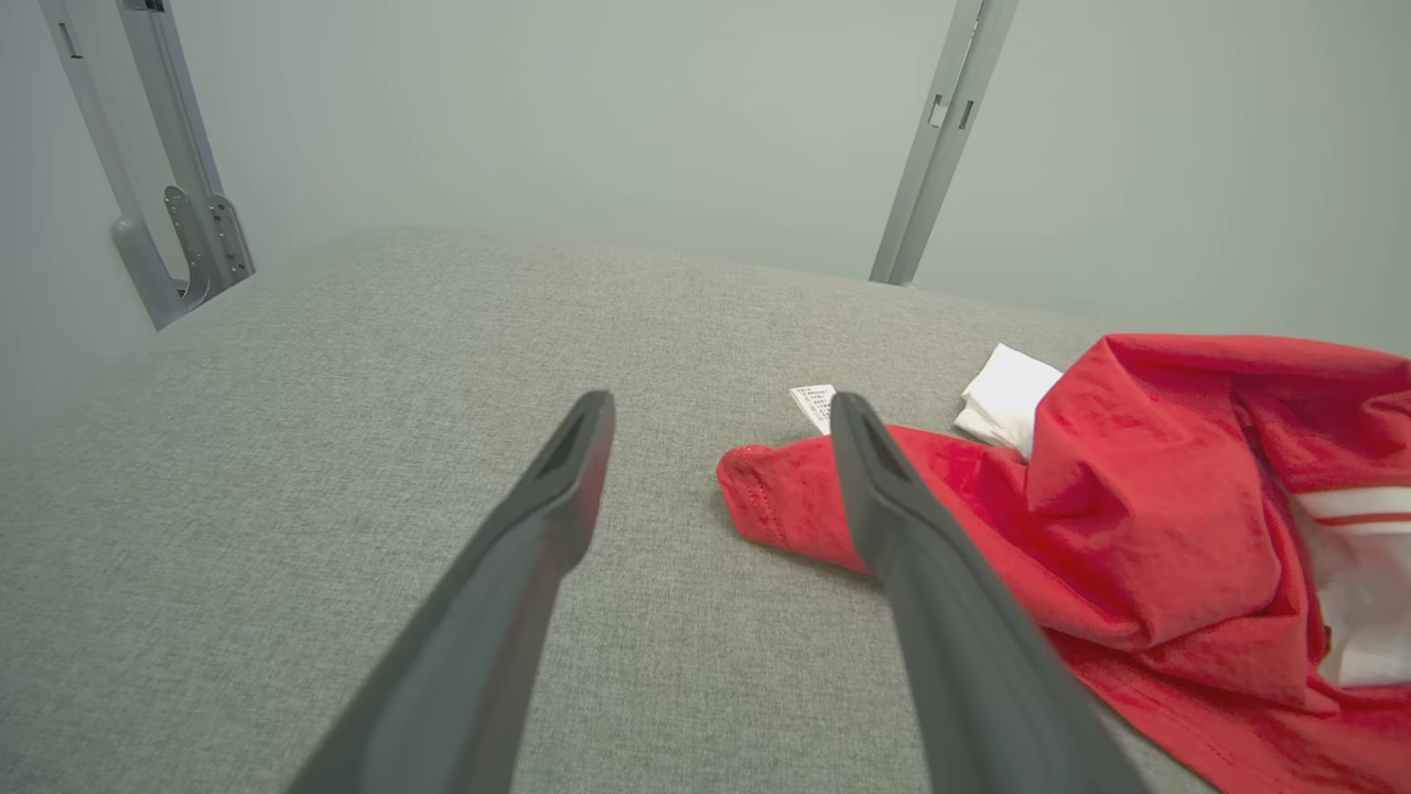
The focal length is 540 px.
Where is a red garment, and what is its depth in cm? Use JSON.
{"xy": [1133, 533], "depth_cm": 18.2}
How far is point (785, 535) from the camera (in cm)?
21.5
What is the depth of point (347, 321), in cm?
31.9
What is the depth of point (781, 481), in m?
0.217
